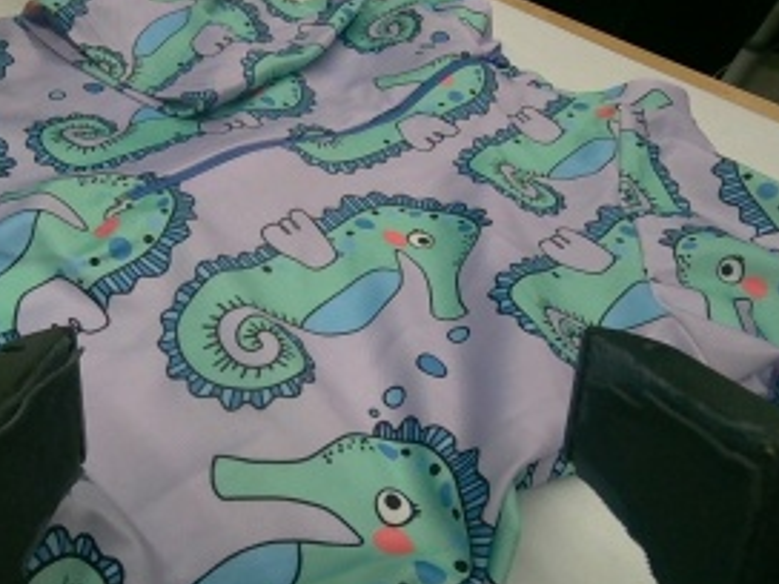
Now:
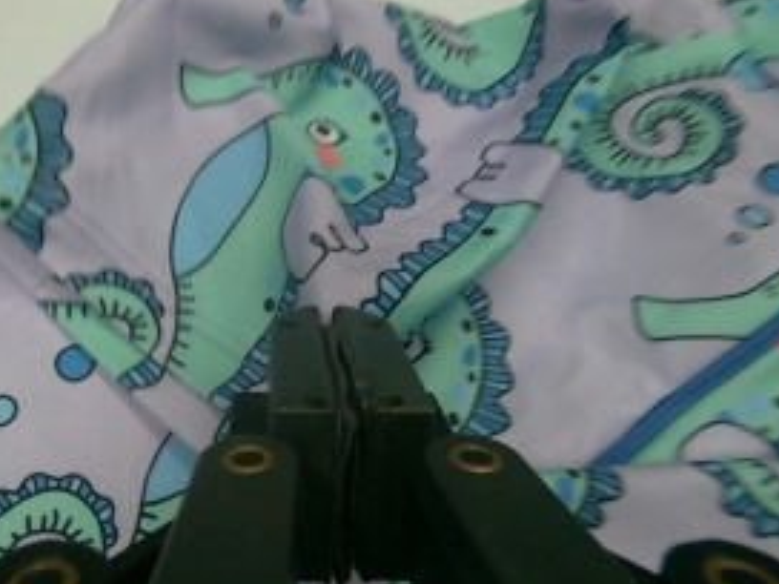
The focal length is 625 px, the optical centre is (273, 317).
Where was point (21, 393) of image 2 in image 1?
[66, 91]
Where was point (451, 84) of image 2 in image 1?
[286, 14]
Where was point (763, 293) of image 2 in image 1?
[429, 67]
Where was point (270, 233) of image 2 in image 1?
[191, 42]
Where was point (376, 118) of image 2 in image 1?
[247, 24]
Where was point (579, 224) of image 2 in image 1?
[348, 56]
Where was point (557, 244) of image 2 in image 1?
[337, 63]
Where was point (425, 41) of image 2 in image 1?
out of view
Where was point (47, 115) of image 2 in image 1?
out of view
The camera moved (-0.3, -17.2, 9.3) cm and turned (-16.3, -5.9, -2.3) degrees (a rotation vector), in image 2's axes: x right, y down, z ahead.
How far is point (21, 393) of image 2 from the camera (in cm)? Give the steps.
Same point in image 1: (66, 91)
Lens distortion: small
Without the rotation = (66, 91) rotated by (16.3, 5.9, 2.3) degrees = (122, -137)
Disparity in y = -137 - 393 = -530 px
Pixels from centre = -137 - 317 = -454 px
Depth = (focal length × move down - pixels from centre × move ahead) / disparity = (625 × (-17.2) - (-454) × 9.3) / (-530) = (-10750 - (-4222.2)) / (-530) = -6527.8 / (-530) = 12.3 cm
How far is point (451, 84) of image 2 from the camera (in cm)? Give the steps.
Same point in image 1: (286, 14)
Lens distortion: small
Without the rotation = (286, 14) rotated by (16.3, 5.9, 2.3) degrees = (380, -251)
Disparity in y = -251 - 84 = -335 px
Pixels from centre = -251 - 317 = -568 px
Depth = (focal length × move down - pixels from centre × move ahead) / disparity = (625 × (-17.2) - (-568) × 9.3) / (-335) = (-10750 - (-5282.4)) / (-335) = -5467.6 / (-335) = 16.3 cm
